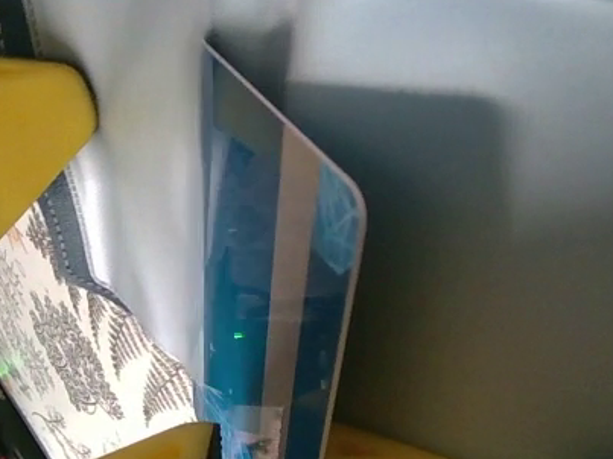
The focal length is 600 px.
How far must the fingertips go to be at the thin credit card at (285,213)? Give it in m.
~0.042 m
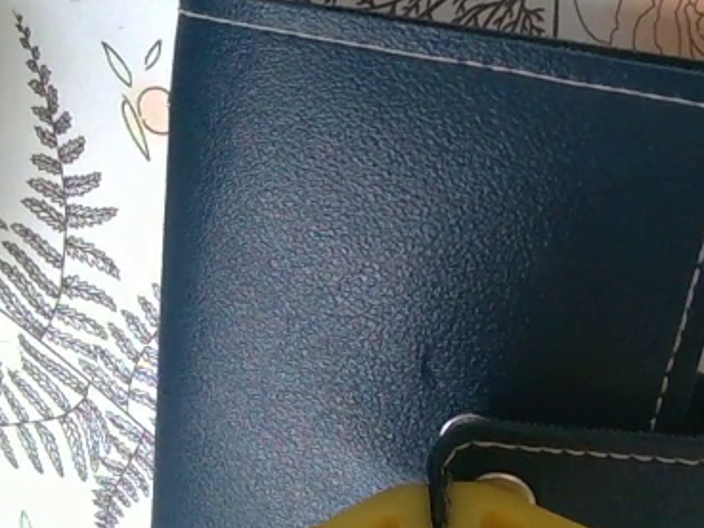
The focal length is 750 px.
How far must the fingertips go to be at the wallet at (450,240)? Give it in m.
~0.035 m
